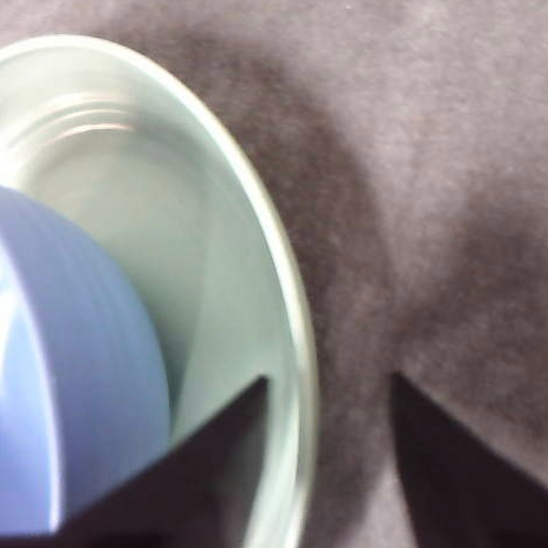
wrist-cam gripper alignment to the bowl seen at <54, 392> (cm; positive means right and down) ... -5.3, -1.3
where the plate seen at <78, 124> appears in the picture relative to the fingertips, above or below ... above
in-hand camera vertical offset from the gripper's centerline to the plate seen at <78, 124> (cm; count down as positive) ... -5.1
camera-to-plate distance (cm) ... 17.8
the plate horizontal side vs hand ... left
